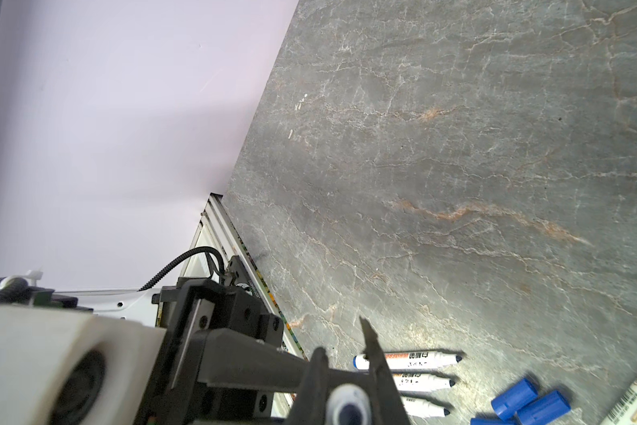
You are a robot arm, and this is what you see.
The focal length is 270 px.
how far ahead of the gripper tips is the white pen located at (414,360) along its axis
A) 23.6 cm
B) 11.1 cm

B)

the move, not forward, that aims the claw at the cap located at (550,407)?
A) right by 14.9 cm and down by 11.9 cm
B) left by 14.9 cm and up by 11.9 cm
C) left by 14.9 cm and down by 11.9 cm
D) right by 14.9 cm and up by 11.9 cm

A)

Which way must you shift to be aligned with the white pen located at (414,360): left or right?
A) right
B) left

A)

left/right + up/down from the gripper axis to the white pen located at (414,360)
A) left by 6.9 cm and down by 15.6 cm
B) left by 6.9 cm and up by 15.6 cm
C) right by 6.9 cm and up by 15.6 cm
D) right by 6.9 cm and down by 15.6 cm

D)

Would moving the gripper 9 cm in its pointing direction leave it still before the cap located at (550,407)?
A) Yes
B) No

B)

